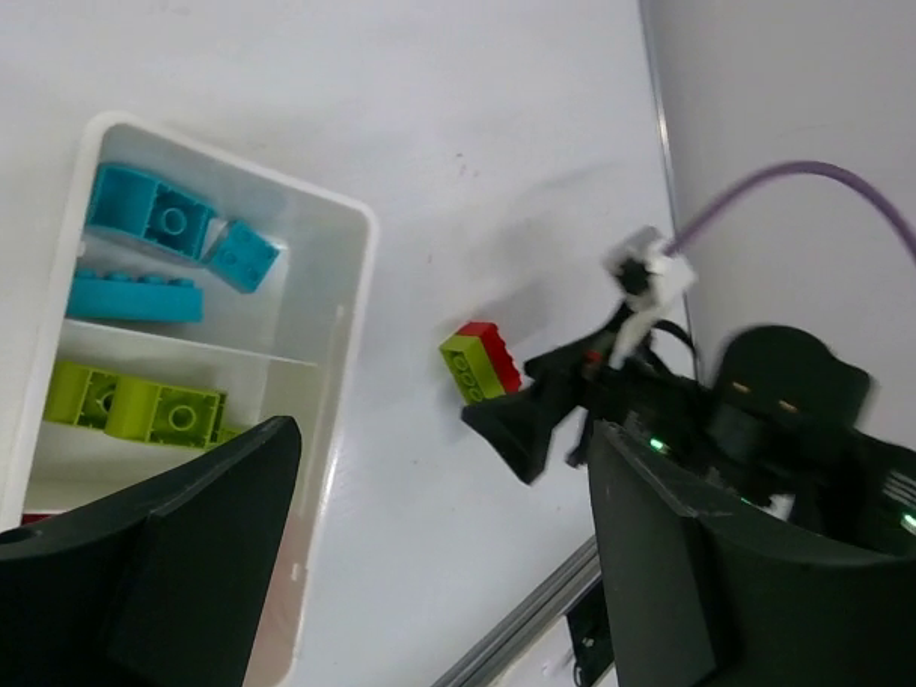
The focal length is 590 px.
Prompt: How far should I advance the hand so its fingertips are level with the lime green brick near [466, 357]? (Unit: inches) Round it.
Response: 8 in

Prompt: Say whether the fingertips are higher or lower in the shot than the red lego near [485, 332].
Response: lower

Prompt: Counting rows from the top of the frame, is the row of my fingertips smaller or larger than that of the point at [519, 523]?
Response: smaller

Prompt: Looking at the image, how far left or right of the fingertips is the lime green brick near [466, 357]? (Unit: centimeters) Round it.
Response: 1 cm to the right

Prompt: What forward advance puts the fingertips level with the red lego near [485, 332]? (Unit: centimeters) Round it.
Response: 24 cm

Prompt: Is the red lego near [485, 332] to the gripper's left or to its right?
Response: right

